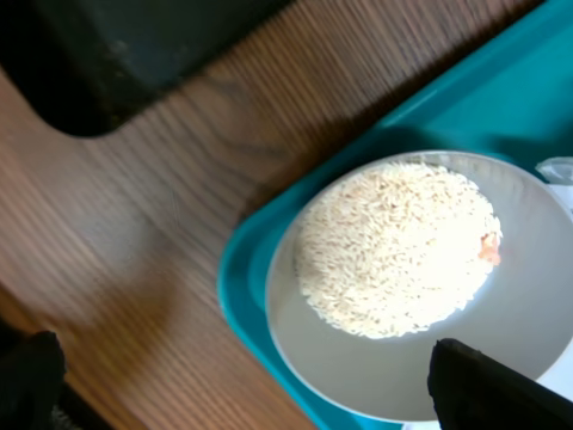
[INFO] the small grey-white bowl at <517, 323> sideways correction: Right: 11.9 cm.
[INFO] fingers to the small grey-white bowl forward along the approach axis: 5.9 cm.
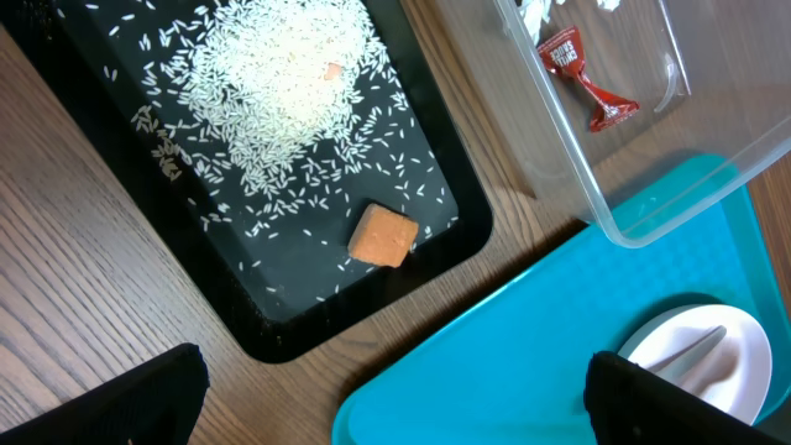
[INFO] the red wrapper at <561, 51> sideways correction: Right: 11.5 cm.
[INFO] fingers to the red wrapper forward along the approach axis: 23.2 cm.
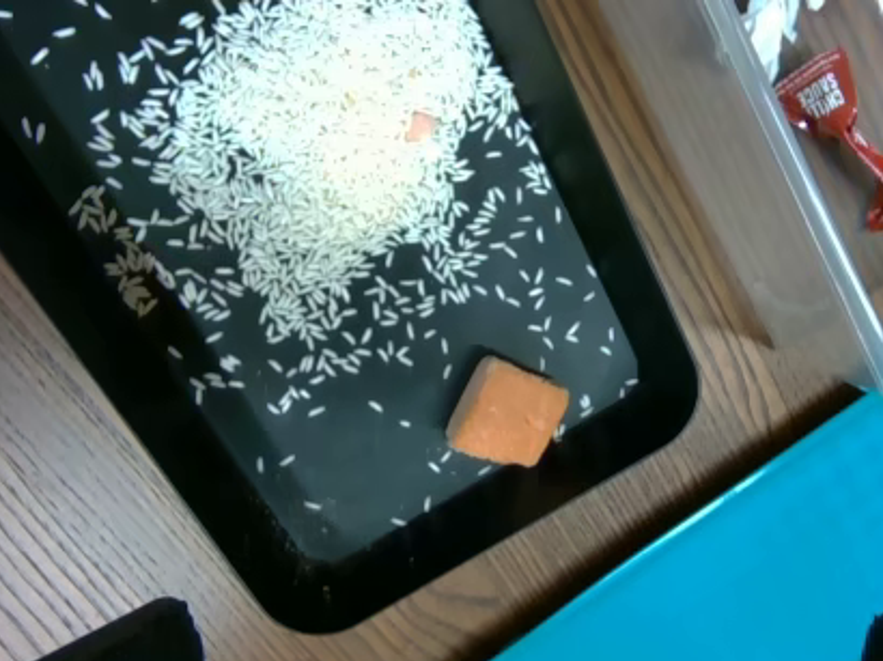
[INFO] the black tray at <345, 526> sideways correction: Left: 7.8 cm.
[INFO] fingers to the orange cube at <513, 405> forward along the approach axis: 17.2 cm.
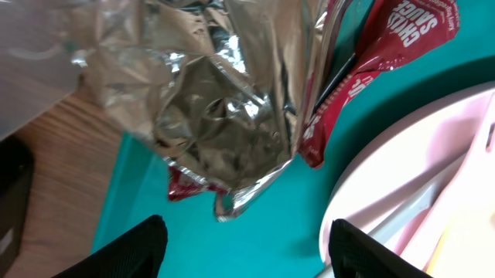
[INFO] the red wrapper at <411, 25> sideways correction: Right: 6.1 cm.
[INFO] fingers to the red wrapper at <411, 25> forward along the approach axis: 3.1 cm.
